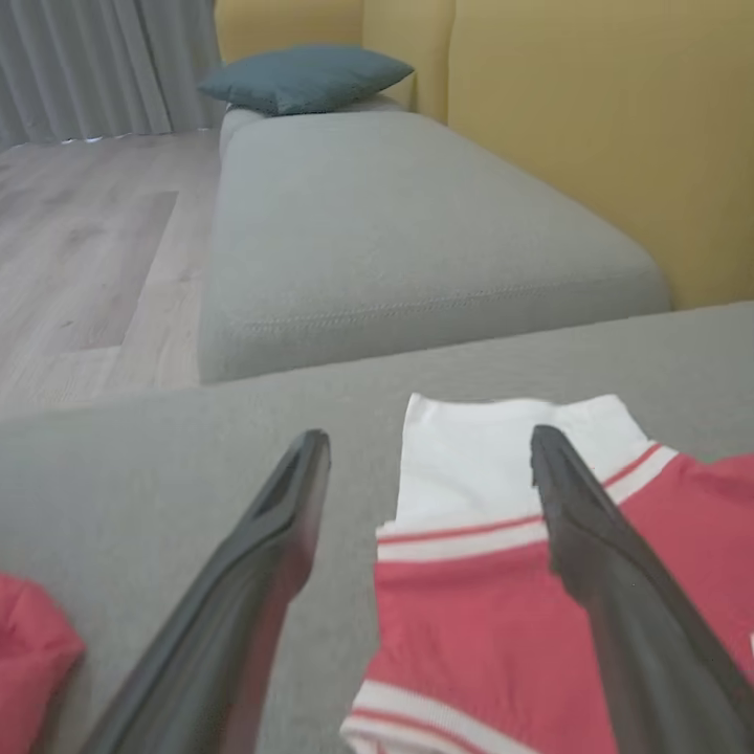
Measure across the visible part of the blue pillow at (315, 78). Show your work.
Actual span ≈ 64.0 cm
Opposite edges: (200, 87), (412, 71)
Span in the image = √((412 - 200)² + (87 - 71)²) = 213 px
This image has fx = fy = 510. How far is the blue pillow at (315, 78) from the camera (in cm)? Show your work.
Depth = focal length · actual span / span in the image = 510 · 64.0 / 213 = 153.2 cm
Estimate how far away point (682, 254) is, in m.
0.653
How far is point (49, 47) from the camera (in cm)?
267.1
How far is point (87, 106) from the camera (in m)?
2.875
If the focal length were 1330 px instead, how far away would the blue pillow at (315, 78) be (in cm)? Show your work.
Depth = focal length · actual span / span in the image = 1330 · 64.0 / 213 = 399.6 cm
